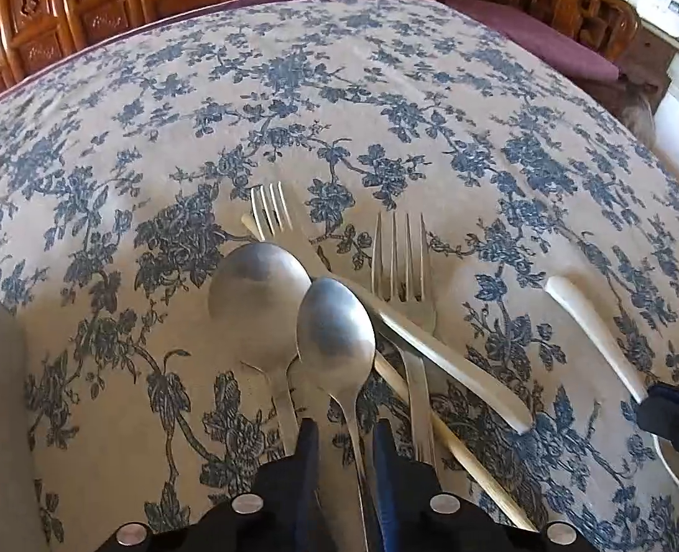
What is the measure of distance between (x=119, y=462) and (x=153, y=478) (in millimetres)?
17

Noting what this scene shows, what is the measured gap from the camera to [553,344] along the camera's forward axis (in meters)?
0.154

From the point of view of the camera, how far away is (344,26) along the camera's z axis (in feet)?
1.259

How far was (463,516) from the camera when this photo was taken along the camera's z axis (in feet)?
0.212

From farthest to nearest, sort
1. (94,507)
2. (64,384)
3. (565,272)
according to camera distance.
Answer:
(565,272) → (64,384) → (94,507)

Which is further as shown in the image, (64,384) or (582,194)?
(582,194)

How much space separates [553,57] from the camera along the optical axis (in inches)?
28.30

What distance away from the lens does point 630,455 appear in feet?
0.400

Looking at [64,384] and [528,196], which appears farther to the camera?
[528,196]

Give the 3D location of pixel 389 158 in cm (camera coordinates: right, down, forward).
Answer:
(3.0, -7.2, 22.3)

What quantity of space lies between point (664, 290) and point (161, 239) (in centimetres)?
29.8

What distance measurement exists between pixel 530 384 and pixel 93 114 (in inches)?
15.14

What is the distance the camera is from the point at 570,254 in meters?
0.187

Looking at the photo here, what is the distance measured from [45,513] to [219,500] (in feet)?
0.276

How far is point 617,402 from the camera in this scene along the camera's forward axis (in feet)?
0.449

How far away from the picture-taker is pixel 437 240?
18.6cm

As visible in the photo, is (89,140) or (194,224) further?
(89,140)

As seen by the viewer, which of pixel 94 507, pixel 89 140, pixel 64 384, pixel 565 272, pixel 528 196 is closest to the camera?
pixel 94 507

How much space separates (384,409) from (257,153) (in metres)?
0.167

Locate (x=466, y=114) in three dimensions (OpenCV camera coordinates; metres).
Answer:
(0.095, -0.128, 0.266)

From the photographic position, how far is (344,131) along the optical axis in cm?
23.9

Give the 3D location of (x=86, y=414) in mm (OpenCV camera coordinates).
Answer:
(-108, 54, 128)

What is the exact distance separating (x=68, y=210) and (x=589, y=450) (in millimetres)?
313
